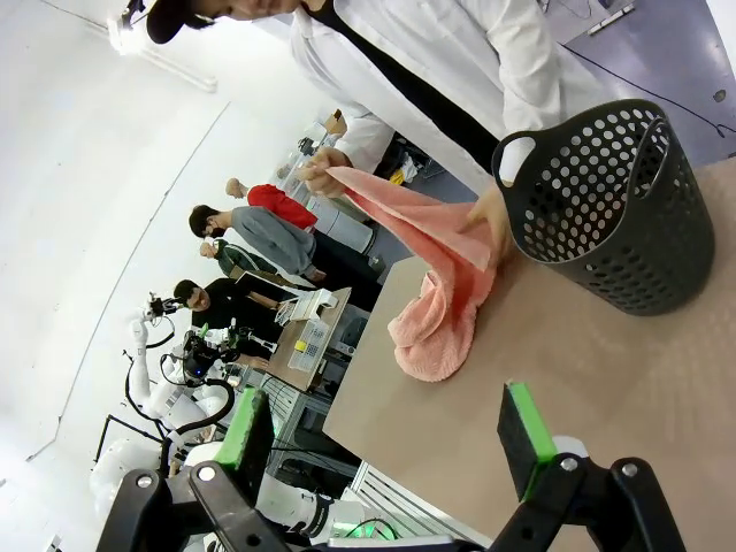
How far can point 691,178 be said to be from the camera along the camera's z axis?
340 millimetres

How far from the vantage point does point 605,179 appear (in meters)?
0.527

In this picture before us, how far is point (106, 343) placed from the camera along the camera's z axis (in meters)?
3.483

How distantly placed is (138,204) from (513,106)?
157.67 inches

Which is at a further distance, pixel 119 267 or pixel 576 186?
pixel 119 267

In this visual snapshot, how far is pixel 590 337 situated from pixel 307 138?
4371mm

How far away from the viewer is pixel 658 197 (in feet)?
1.042

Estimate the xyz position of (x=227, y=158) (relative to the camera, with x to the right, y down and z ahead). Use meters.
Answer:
(-1.507, -1.330, 4.091)

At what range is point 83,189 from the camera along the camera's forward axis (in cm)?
340.0

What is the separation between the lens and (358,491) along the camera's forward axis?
1136 millimetres

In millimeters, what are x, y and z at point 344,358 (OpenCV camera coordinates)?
(-146, 423, 2352)

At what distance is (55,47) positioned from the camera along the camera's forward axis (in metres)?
3.121

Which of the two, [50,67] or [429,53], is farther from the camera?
[50,67]

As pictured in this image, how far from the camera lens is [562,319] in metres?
0.625

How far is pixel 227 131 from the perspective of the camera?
410.4 centimetres

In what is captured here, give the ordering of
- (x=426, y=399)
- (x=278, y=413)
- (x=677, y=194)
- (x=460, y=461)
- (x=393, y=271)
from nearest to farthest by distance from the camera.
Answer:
(x=677, y=194) → (x=460, y=461) → (x=426, y=399) → (x=393, y=271) → (x=278, y=413)

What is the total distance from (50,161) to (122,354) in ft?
7.015

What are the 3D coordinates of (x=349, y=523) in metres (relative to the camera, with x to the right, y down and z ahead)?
(-0.056, 0.636, 0.980)

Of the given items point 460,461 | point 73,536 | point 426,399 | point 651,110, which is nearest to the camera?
point 651,110

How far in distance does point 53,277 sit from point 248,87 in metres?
2.867

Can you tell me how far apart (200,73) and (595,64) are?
3.900m

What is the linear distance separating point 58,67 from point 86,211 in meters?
1.775

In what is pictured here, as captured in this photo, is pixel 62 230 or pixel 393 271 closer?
pixel 393 271
